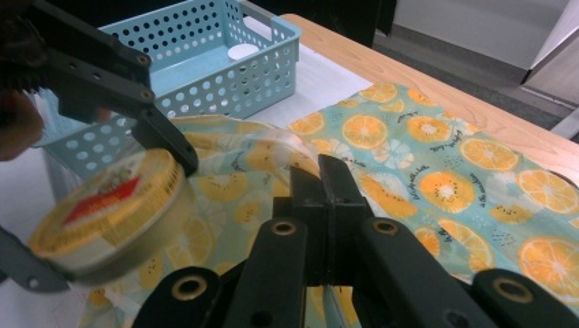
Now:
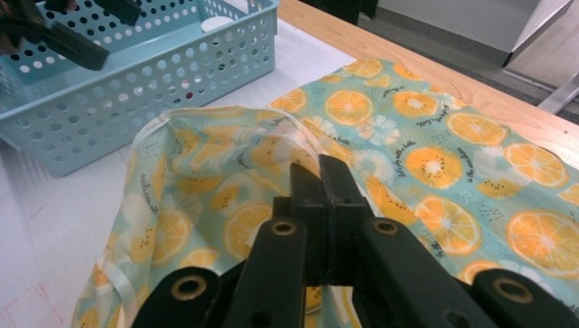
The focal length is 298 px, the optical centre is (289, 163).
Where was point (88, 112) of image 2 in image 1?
[127, 134]
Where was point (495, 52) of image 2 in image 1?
[513, 69]
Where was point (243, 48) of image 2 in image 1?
[267, 74]
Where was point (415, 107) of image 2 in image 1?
[429, 132]
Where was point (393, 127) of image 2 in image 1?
[407, 152]
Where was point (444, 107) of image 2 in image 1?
[457, 132]
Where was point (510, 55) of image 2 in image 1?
[528, 72]
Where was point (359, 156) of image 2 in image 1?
[375, 179]
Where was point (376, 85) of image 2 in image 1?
[391, 110]
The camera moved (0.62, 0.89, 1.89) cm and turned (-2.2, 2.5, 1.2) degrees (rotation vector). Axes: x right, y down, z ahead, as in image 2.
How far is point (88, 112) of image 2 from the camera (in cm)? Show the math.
In image 1: (127, 134)
Lens distortion: small
Corrected for the turn = (127, 134) rotated by (2.2, -2.5, -1.2) degrees = (108, 125)
Shift in x = 108 - 88 = 20 px
Pixels from centre = 108 - 289 = -181 px
Depth = (focal length * move right - pixels from centre * move ahead) / shift = (298 * 0.62 - (-181) * 1.89) / 20 = (184.76 - (-342.09)) / 20 = 526.85 / 20 = 26.3 cm
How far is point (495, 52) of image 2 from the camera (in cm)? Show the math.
In image 1: (513, 69)
Lens distortion: small
Corrected for the turn = (513, 69) rotated by (2.2, -2.5, -1.2) degrees = (494, 55)
Shift in y = 55 - 52 = 3 px, too small to triangulate
Depth by eye ≈ 135.8 cm
